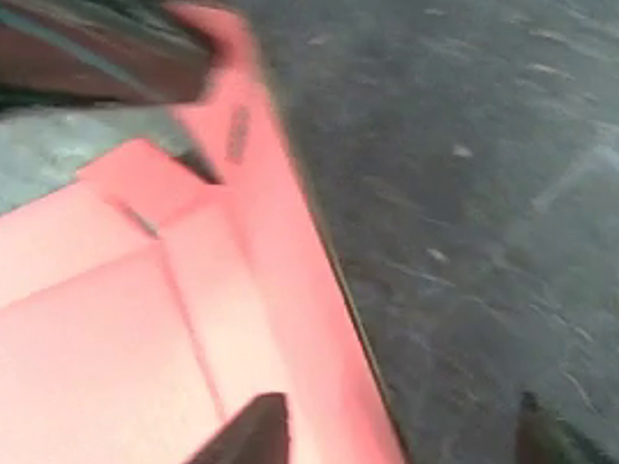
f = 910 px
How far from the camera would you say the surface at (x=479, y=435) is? roughly 8.8 inches
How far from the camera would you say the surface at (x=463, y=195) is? roughly 8.7 inches
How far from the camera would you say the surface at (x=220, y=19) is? roughly 5.7 inches
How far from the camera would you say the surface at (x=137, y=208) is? roughly 9.2 inches
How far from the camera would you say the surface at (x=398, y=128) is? roughly 8.8 inches
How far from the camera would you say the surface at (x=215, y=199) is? roughly 9.1 inches
